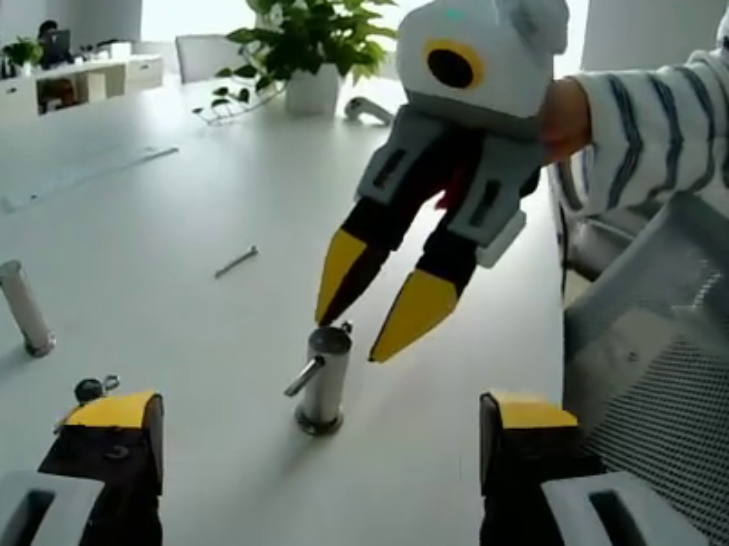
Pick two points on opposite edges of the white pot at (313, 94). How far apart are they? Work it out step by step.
Physical span ~ 12.6 cm
Opposite edges: (286, 90), (339, 90)
Span in the image = 339 - 286 = 53 px
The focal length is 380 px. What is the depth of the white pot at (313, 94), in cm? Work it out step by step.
Depth = focal length * physical span / span in the image = 380 * 12.6 / 53 = 90.3 cm
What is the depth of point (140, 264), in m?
0.307
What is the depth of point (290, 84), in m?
0.874
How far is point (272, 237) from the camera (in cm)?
36.8
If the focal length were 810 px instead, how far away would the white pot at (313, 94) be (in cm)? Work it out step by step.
Depth = focal length * physical span / span in the image = 810 * 12.6 / 53 = 192.6 cm
